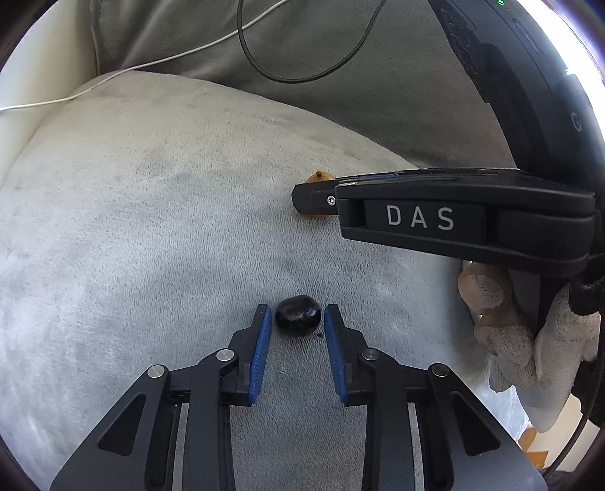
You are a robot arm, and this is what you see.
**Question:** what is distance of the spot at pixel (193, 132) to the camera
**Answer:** 13.9 cm

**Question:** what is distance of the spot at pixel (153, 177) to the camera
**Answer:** 11.9 cm

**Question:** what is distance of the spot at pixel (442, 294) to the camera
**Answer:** 17.7 cm

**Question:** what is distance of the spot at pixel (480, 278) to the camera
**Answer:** 8.2 cm

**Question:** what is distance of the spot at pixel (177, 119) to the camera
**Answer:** 13.8 cm

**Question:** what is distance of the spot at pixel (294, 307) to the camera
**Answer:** 11.4 cm

